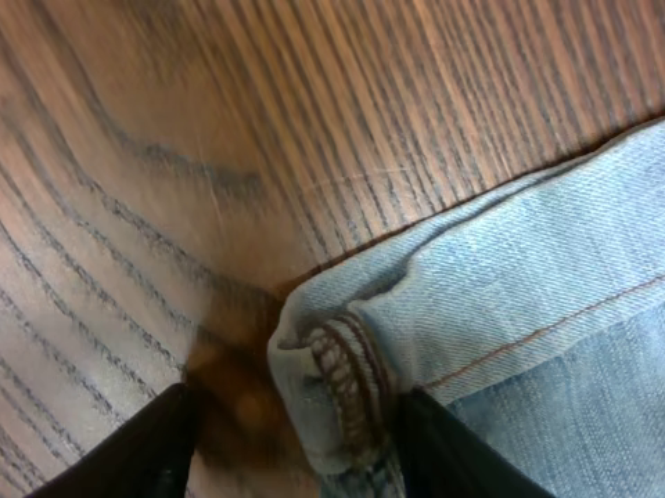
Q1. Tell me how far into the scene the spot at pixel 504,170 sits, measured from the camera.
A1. 0.096 m

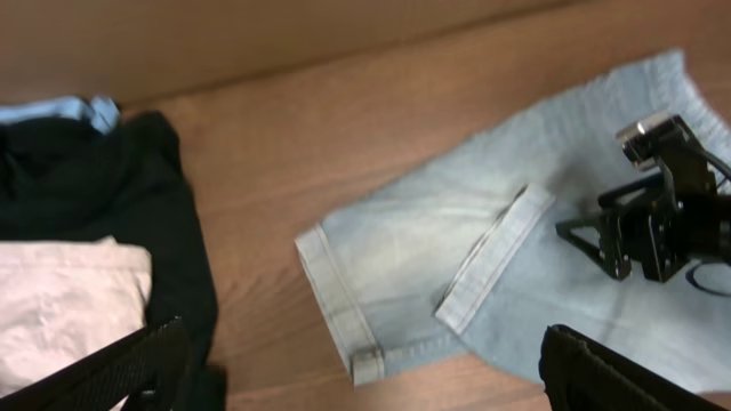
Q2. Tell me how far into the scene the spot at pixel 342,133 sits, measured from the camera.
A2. 0.480 m

